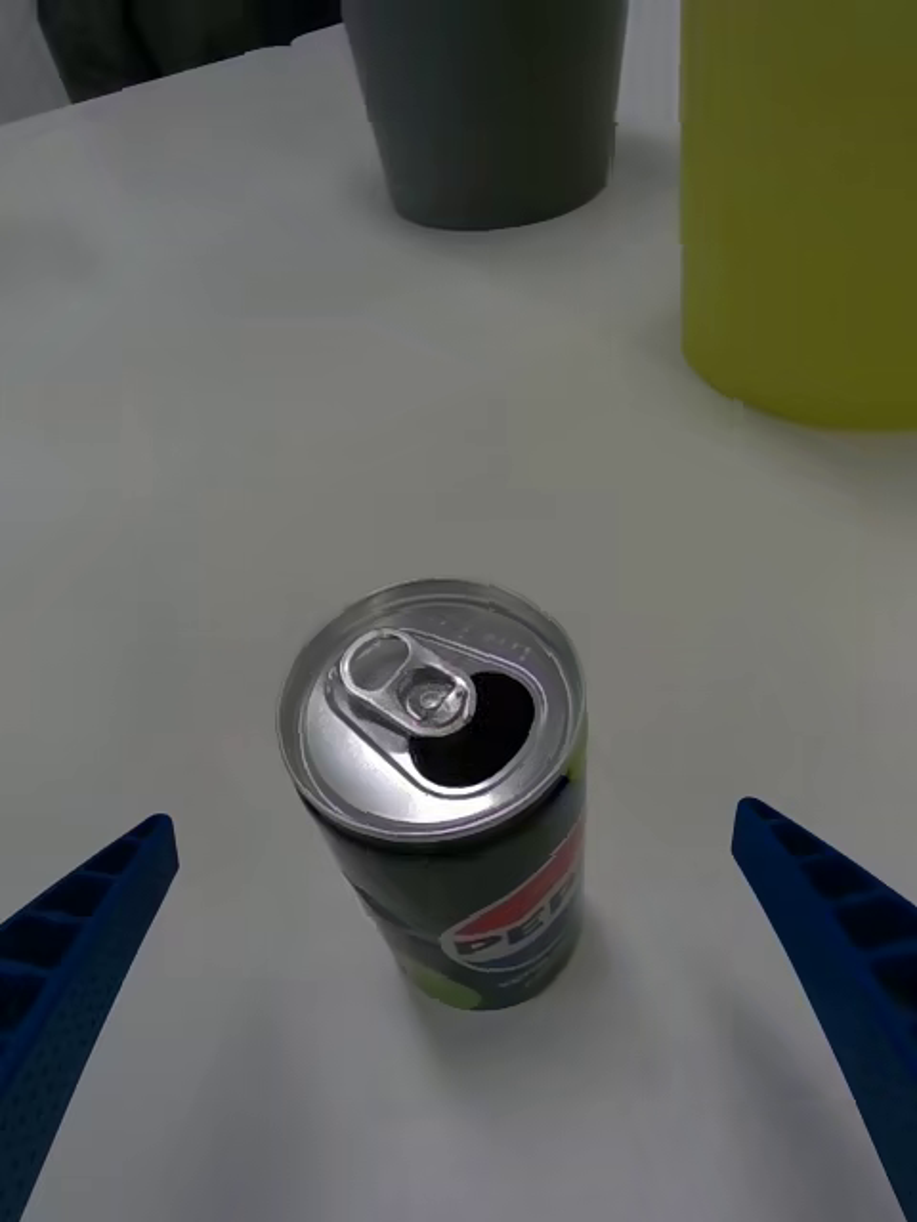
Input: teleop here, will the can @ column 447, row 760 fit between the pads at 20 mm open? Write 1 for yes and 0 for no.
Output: 0
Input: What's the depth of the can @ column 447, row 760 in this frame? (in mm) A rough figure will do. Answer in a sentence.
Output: I'd say 120 mm.
